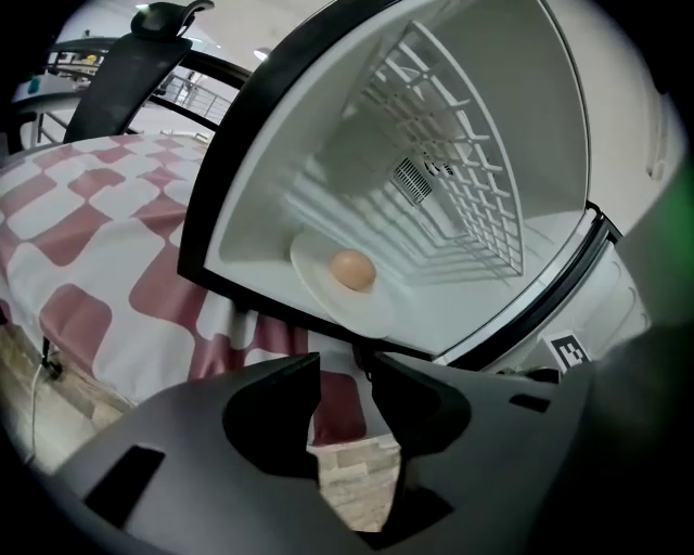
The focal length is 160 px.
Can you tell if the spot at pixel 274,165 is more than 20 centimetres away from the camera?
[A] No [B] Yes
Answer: [A] No
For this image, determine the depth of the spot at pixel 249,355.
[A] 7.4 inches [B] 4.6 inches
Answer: [B] 4.6 inches
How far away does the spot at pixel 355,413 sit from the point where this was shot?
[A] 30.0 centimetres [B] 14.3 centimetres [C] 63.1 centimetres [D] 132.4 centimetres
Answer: [B] 14.3 centimetres
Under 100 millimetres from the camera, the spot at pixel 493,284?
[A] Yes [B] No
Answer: [B] No
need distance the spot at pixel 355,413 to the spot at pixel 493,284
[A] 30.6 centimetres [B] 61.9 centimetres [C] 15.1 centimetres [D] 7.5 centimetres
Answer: [A] 30.6 centimetres
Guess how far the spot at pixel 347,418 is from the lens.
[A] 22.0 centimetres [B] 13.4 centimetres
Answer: [B] 13.4 centimetres
